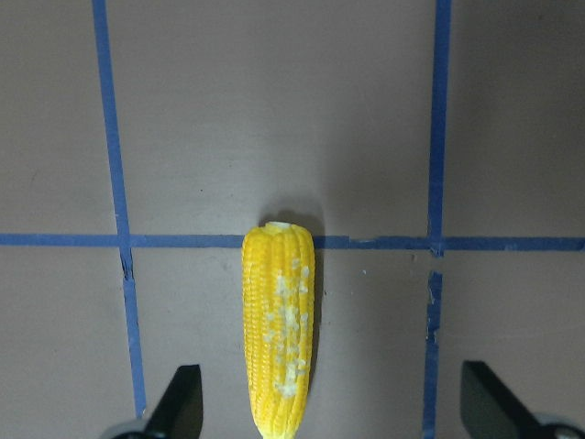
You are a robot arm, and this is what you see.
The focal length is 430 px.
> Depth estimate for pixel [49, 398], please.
37.3 centimeters.
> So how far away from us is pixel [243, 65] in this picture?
29.9 centimeters.
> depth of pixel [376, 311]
32.4 centimeters.
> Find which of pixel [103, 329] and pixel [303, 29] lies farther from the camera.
Pixel [103, 329].
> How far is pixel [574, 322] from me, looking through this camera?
30.8 centimeters.
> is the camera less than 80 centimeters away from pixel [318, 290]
Yes.
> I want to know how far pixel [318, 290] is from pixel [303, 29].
18.8 centimeters.
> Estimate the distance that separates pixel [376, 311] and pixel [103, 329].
22.4 centimeters.
